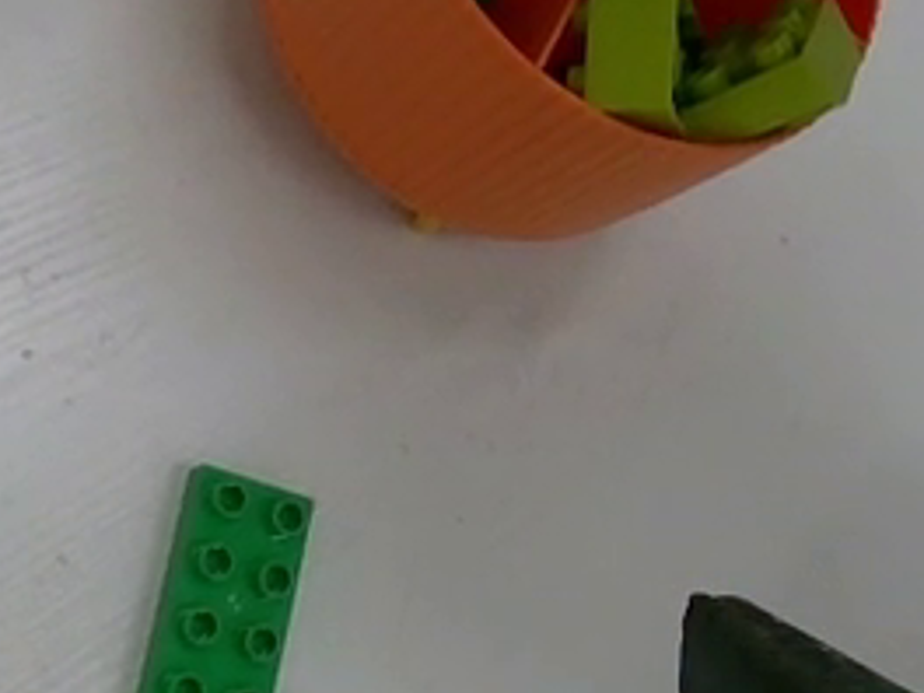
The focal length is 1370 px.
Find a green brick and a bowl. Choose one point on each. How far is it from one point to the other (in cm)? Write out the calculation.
Green brick: pixel (229, 603), depth: about 33.6 cm
Bowl: pixel (362, 8), depth: about 31.4 cm
Offset in the image plane: about 14.2 cm
Depth offset = 33.6 - 31.4 = 2.2 cm
Distance = sqrt(offset in the image plane^2 + depth offset^2) = sqrt(14.2^2 + 2.2^2) = 14.4 cm
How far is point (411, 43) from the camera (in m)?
0.309
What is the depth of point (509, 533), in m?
0.384
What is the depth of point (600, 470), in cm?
40.1
